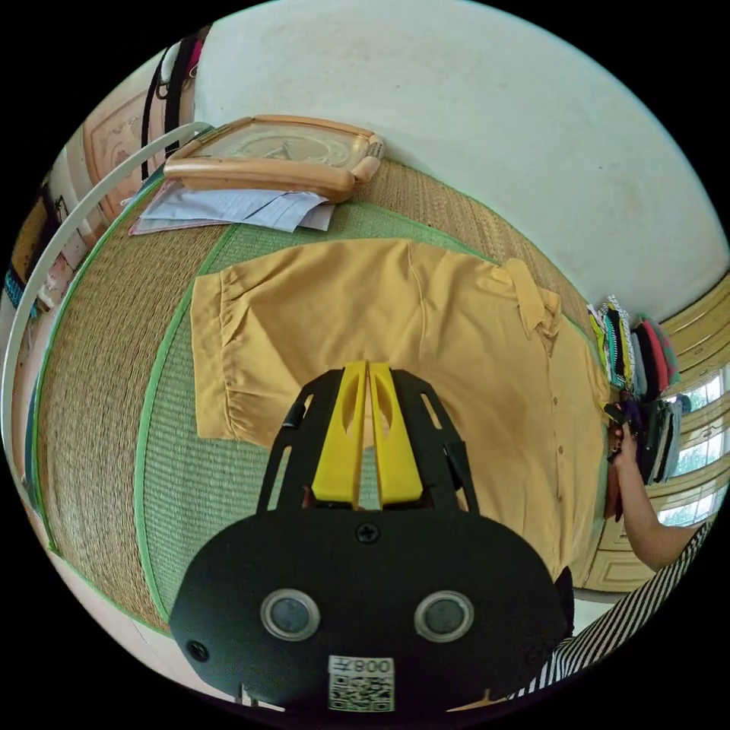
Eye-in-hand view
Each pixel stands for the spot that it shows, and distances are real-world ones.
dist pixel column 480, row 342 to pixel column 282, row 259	29.9 cm.
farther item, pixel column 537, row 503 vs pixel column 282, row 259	Pixel column 537, row 503.
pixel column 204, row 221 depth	21.0 cm.
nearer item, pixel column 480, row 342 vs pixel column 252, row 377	Pixel column 252, row 377.
